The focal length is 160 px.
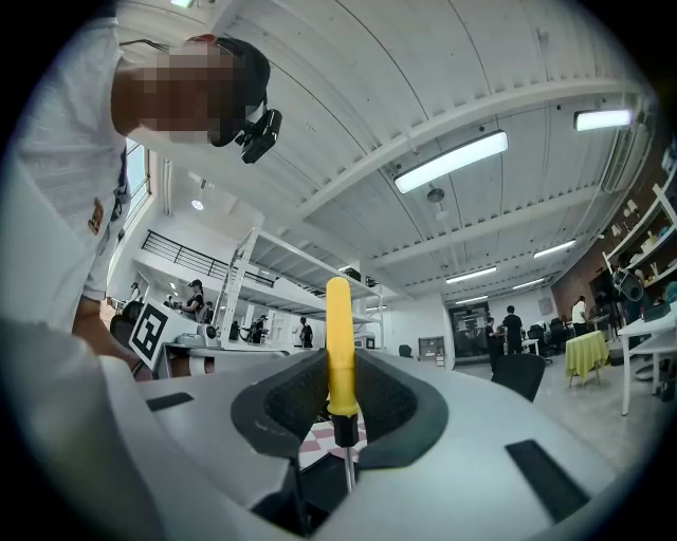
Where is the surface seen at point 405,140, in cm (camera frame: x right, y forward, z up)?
(62.3, 120.8, 125.1)

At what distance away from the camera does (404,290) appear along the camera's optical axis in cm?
484.8

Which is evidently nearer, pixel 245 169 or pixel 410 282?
pixel 245 169

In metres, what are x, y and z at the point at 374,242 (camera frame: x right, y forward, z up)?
(0.678, 3.054, 0.558)

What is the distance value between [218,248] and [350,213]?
267.35 inches

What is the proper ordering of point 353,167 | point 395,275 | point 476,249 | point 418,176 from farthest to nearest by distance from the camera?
point 395,275
point 476,249
point 353,167
point 418,176

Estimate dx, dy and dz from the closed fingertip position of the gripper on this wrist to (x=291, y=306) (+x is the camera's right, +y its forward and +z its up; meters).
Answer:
(-0.513, 1.529, -0.331)

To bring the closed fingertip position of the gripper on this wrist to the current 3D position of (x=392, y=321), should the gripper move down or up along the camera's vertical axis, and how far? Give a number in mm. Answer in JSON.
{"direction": "down", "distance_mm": 1901}

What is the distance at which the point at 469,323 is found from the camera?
16.115 feet

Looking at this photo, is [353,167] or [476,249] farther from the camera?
[476,249]

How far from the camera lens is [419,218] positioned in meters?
2.352

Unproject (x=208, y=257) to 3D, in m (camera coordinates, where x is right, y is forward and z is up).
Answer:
(-5.610, 5.690, 0.586)

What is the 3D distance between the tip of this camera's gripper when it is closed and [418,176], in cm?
178.2

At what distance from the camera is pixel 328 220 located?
2585 mm

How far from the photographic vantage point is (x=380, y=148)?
143.4 cm

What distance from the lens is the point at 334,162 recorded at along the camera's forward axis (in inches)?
65.86

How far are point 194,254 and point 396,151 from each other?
783.5cm

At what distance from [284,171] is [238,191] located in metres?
0.643

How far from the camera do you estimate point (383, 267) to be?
155.23 inches

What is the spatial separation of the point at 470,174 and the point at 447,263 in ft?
8.088

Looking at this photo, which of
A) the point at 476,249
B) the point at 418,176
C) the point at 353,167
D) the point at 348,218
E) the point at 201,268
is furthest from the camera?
the point at 201,268

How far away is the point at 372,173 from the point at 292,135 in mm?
1026

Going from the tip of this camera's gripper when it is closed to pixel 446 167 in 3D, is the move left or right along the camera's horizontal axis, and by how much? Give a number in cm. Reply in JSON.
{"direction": "right", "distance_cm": 103.1}

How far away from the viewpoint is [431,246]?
277.3cm

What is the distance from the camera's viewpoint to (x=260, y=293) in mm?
1164

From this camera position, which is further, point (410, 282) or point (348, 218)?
point (410, 282)

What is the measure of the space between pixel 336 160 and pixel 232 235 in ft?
23.780
